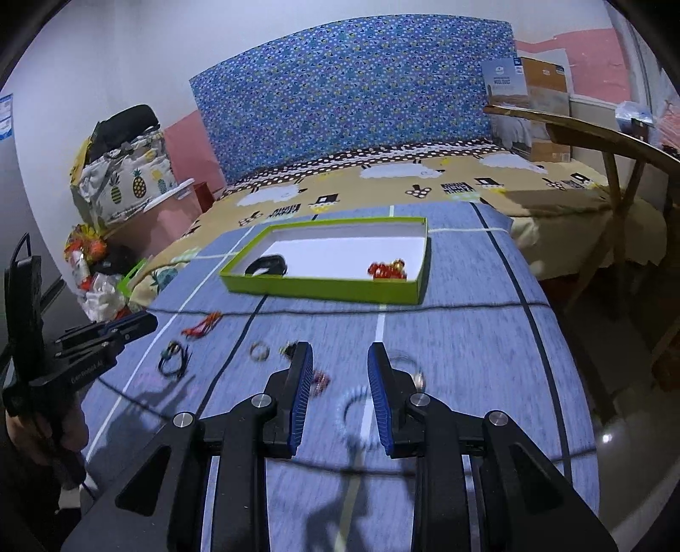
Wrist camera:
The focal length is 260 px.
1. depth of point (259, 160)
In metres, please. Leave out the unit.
1.419
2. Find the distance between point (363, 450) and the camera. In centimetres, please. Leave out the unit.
16.1
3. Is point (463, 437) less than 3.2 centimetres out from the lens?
No
